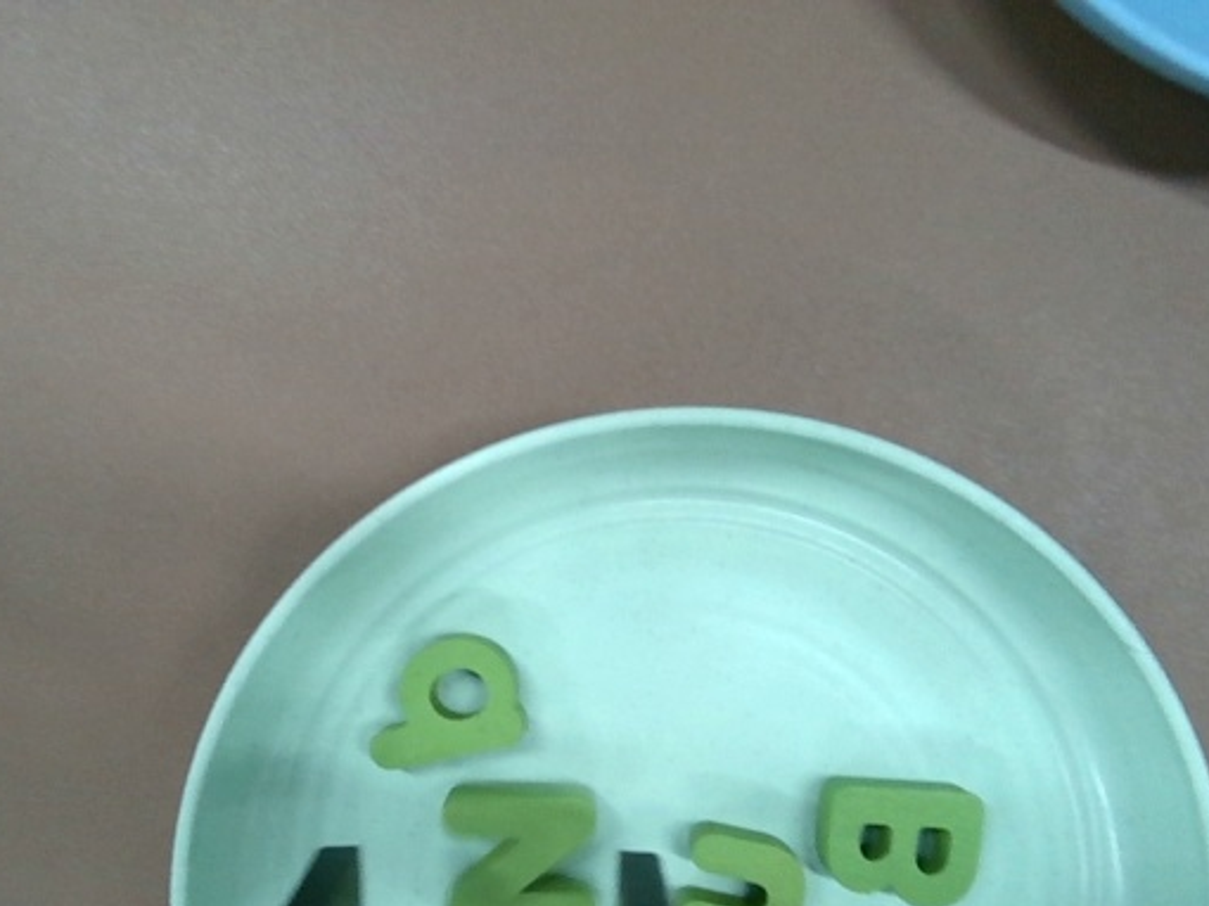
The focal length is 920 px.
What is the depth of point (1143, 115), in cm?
17.8
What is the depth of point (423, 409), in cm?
19.3
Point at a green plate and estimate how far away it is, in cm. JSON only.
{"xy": [745, 605], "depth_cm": 18.5}
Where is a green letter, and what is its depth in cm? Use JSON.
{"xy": [541, 824], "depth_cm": 18.8}
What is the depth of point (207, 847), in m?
0.177
